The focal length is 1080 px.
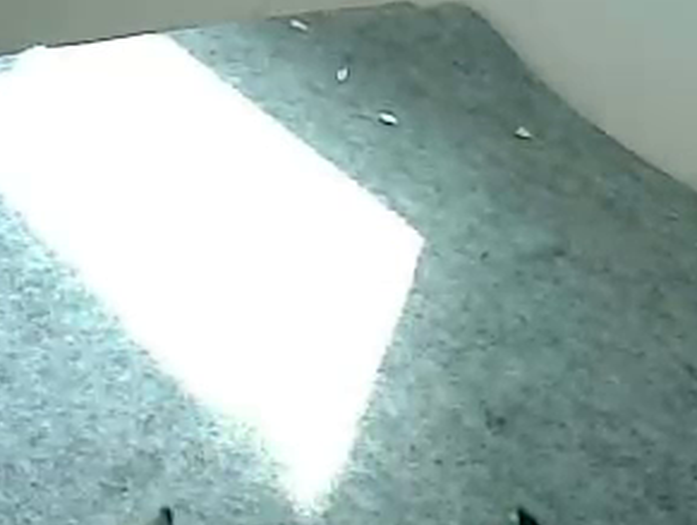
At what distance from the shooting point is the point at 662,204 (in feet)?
1.80

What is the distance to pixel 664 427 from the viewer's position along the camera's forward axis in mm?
393

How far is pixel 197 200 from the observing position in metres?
0.45

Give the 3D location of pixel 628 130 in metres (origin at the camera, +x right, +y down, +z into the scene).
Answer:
(0.151, -0.070, 0.605)

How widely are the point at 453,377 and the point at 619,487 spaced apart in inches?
2.71

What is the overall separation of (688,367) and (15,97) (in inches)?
12.20

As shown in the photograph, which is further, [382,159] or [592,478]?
[382,159]

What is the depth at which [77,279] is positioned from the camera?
0.38 m

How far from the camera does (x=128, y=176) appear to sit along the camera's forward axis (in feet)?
1.48

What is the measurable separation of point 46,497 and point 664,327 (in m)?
0.27

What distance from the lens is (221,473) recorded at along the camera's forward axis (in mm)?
317

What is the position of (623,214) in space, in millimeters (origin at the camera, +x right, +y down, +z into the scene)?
(132, -22, 530)

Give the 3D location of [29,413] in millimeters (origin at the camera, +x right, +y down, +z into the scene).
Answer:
(-96, 45, 319)

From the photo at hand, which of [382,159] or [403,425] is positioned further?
[382,159]

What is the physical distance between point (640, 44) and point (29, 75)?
1.031 ft

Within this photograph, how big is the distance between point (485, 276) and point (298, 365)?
114 mm

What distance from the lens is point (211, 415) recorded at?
338 mm

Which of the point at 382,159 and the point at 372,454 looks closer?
the point at 372,454

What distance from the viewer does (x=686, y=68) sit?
22.64 inches

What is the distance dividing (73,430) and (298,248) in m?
0.14

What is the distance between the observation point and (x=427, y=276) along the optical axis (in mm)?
442
